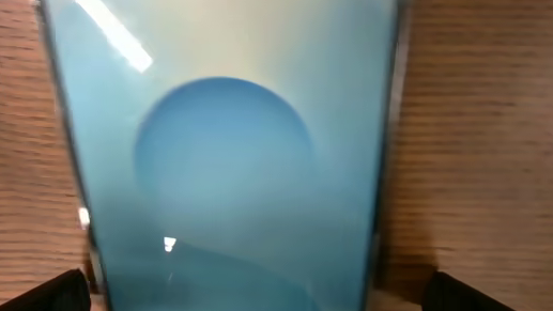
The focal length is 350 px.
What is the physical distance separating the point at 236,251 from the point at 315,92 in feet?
0.150

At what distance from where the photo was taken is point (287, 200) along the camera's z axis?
86 mm

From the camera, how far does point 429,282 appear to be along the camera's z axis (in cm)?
9.4

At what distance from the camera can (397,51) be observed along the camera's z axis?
7.6 centimetres

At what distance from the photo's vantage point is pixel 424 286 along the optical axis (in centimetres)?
9.8

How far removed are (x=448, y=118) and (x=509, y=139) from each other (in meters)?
0.016

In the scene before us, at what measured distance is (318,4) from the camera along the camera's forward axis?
0.072 metres

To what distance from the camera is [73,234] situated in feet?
0.300

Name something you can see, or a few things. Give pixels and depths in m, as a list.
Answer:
- phone [229, 176]: 0.084 m

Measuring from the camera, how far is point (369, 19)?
0.074 meters

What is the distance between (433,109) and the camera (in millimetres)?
81

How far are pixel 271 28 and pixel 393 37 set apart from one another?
26mm

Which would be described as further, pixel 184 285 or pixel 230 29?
pixel 184 285

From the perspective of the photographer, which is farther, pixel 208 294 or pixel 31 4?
pixel 208 294

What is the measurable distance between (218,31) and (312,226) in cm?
5.2

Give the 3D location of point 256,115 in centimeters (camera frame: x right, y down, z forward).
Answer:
(-0.5, -0.9, 7.9)

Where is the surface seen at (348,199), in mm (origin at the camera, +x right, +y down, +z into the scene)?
(18, 11, 87)
